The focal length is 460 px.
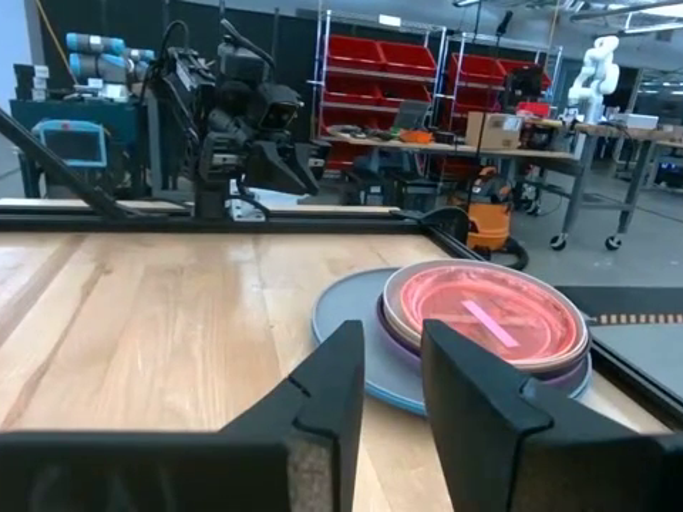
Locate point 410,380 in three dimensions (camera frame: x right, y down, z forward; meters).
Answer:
(0.057, 0.104, 0.382)

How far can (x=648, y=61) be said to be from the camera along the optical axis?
520.1cm

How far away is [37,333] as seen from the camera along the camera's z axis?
0.420 meters

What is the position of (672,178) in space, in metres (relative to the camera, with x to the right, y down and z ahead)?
(4.285, -1.004, 5.896)

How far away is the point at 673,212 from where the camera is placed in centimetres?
518.0

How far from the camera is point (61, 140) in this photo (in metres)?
2.410

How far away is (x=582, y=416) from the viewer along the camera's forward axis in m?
0.062

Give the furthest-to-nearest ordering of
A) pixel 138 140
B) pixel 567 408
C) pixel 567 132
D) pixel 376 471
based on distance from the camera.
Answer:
pixel 567 132 > pixel 138 140 > pixel 376 471 > pixel 567 408

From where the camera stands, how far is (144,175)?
280.0cm

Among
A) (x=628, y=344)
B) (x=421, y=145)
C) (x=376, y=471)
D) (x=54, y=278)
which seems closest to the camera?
(x=376, y=471)

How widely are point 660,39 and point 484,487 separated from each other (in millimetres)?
6626

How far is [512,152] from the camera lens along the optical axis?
10.664 ft

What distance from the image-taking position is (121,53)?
8.292 ft

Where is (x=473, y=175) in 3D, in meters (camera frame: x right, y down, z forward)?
(0.943, -0.575, 3.298)

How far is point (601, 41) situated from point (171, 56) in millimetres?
3418

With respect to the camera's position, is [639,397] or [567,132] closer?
[639,397]

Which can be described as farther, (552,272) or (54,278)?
(552,272)

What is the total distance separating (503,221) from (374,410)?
10.264 feet

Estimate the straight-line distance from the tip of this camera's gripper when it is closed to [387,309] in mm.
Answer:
321

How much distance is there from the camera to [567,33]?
5101mm

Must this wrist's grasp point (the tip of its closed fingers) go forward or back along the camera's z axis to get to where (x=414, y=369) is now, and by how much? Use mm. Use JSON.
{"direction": "forward", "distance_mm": 279}

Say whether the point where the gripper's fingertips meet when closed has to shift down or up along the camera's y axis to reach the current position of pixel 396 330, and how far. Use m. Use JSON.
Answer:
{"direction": "down", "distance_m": 0.046}

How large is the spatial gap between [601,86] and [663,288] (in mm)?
1463

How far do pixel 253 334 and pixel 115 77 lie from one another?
262.0 cm

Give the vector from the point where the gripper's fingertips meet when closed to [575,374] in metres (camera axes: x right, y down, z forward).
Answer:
(0.181, 0.078, 0.265)

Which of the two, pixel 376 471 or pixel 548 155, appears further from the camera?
pixel 548 155

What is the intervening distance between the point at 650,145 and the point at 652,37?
8.010 ft
